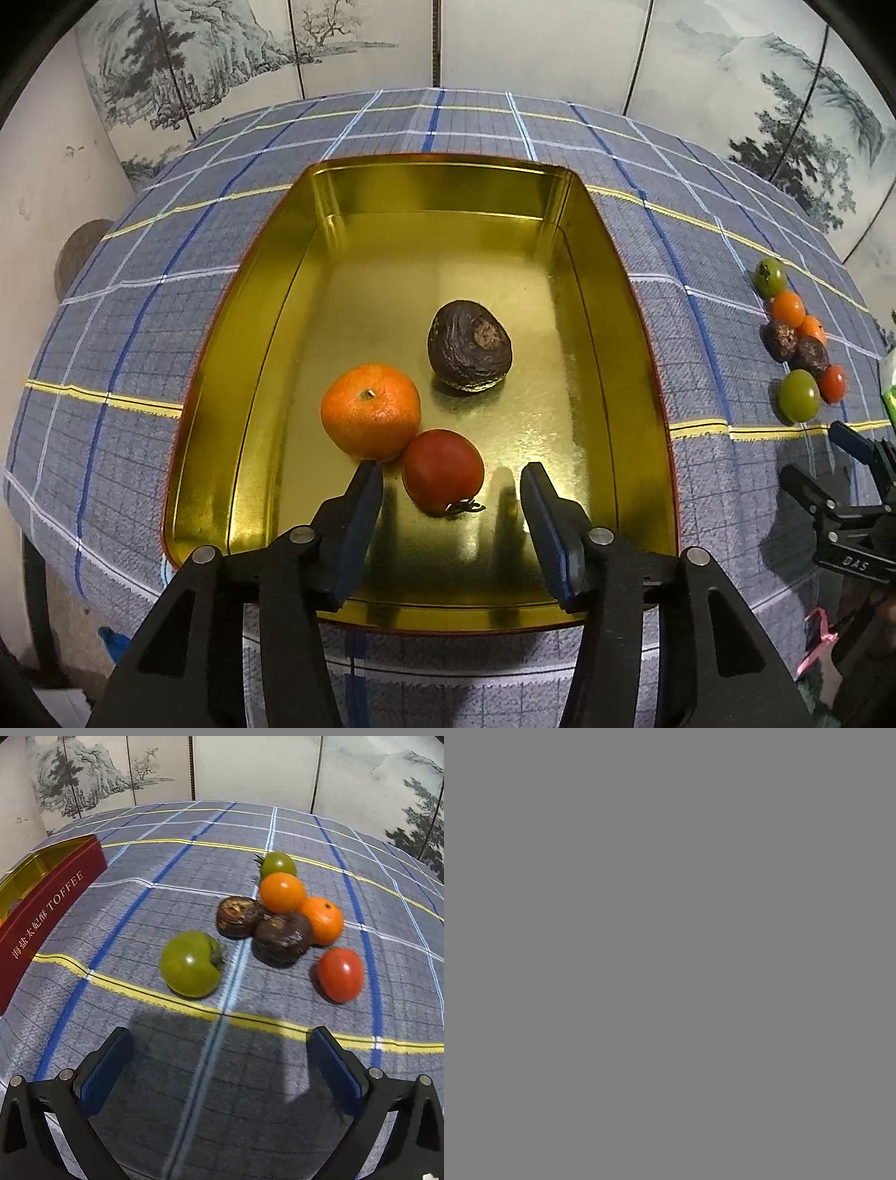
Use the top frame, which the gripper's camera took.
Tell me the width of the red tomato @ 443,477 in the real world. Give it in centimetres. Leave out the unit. 3.0
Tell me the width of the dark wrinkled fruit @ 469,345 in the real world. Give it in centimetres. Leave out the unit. 3.8
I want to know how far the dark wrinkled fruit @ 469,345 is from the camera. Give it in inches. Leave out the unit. 5.5
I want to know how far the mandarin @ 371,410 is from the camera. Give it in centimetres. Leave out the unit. 12.3
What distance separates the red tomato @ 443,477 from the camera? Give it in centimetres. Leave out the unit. 11.8
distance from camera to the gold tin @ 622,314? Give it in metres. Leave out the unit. 0.140
